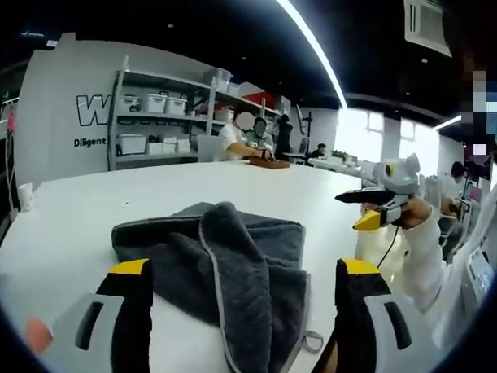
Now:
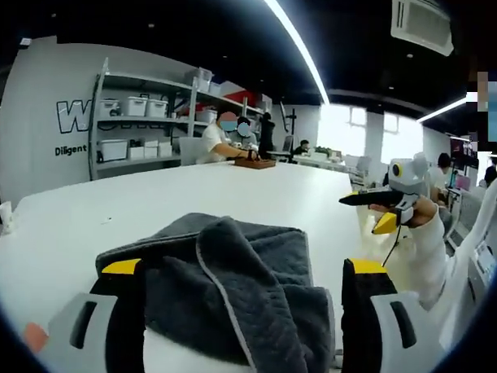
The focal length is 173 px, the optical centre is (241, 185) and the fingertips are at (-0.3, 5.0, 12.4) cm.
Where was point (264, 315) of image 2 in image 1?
[245, 283]
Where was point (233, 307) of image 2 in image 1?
[220, 274]
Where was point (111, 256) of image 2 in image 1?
[126, 228]
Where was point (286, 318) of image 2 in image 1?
[263, 289]
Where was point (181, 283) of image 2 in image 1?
[182, 253]
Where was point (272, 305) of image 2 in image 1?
[254, 277]
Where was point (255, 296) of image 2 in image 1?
[242, 268]
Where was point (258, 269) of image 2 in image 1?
[248, 248]
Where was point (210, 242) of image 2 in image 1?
[210, 222]
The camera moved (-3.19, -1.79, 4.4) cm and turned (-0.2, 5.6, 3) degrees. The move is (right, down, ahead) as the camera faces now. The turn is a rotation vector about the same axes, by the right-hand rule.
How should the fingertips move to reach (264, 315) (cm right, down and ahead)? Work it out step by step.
Same point in image 1: (245, 283)
Lens distortion: too large to triangulate
Depth by eye ≈ 14.3 cm
Right of the camera ≈ 2.5 cm
Down from the camera ≈ 13.7 cm
Offset = (right, down, depth) - fingertips = (2.5, 13.7, 14.3) - (-0.3, 5.0, 12.4) = (2.8, 8.7, 1.9) cm
Would the fingertips close on that exact spot? no
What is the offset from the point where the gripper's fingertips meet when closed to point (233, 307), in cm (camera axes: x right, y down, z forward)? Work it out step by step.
Same point in image 1: (220, 274)
Lens distortion: too large to triangulate
Depth by eye ≈ 15.6 cm
Right of the camera ≈ -0.8 cm
Down from the camera ≈ 13.4 cm
Offset = (right, down, depth) - fingertips = (-0.8, 13.4, 15.6) - (-0.3, 5.0, 12.4) = (-0.5, 8.4, 3.2) cm
Would the fingertips close on that exact spot? no
